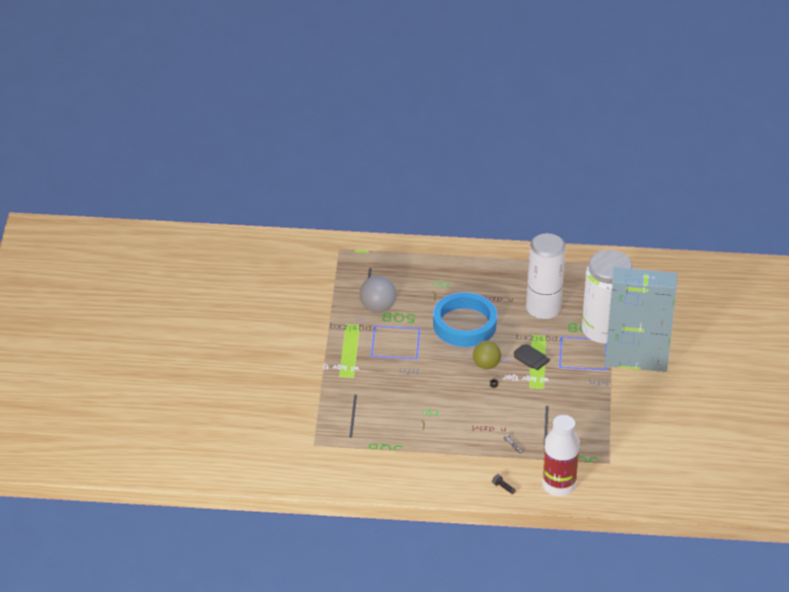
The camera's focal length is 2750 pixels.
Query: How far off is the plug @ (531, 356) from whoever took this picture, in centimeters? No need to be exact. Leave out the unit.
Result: 412
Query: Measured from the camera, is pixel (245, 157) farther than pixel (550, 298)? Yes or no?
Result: Yes.
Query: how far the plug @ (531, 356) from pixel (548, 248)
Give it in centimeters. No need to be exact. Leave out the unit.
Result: 16
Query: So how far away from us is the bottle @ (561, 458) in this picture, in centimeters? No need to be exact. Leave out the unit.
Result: 387
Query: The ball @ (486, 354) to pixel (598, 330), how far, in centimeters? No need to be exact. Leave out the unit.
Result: 18
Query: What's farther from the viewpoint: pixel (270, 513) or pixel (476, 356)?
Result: pixel (270, 513)
